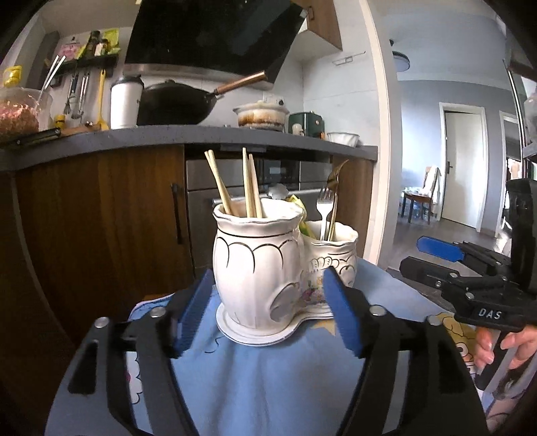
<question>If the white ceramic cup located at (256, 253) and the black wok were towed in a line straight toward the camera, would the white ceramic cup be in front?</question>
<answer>yes</answer>
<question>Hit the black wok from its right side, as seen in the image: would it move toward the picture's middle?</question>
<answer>no</answer>
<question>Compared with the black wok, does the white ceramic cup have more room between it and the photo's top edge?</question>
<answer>yes</answer>
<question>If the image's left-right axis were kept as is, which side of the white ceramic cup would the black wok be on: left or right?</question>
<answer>left</answer>
